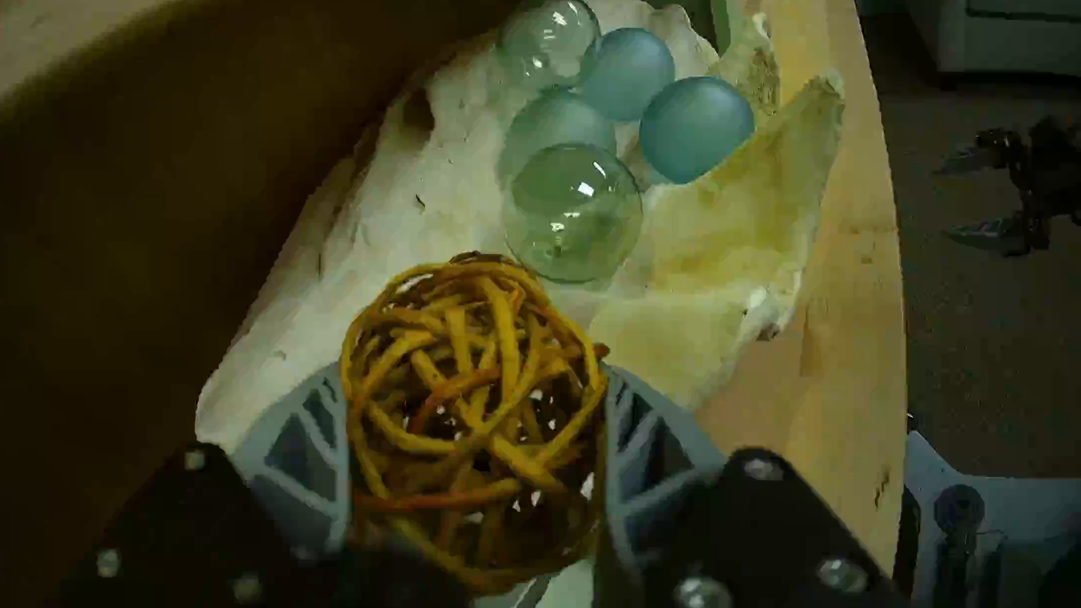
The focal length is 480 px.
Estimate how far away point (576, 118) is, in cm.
42.0
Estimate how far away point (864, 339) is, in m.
0.302
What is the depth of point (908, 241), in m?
1.197
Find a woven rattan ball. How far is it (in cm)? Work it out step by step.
Pixel: (473, 390)
Edges: (469, 253), (480, 593)
Size in pixels = √((480 − 469)² + (593 − 253)²) = 340 px
True size ≈ 7.8 cm
Depth = focal length × true size / size in pixels = 480 × 7.8 / 340 = 11.0 cm
